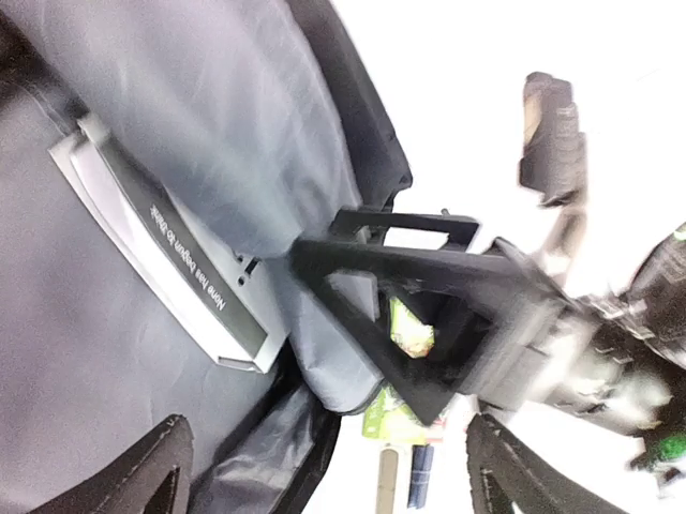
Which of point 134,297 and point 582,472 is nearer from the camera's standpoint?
point 134,297

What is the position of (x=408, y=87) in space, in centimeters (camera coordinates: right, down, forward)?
(11.8, -25.6, 52.7)

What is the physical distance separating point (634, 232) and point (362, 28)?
67.0cm

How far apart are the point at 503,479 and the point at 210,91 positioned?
158 millimetres

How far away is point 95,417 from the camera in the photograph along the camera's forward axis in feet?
0.444

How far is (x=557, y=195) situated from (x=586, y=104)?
541 mm

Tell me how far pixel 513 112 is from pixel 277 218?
21.44 inches

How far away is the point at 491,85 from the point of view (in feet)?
1.626

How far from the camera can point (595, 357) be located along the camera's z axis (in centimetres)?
12.4

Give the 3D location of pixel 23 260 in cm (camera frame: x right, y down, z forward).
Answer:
(-13.5, 0.5, 11.9)

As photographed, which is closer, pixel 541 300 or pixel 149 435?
pixel 149 435

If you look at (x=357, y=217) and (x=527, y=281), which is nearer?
(x=527, y=281)

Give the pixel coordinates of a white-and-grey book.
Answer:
(162, 252)

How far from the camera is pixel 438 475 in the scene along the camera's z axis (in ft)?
1.923

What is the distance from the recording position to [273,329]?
0.660 ft

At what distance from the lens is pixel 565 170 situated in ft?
0.394

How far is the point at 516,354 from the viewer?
0.366 ft

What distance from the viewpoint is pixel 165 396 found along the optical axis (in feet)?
0.568
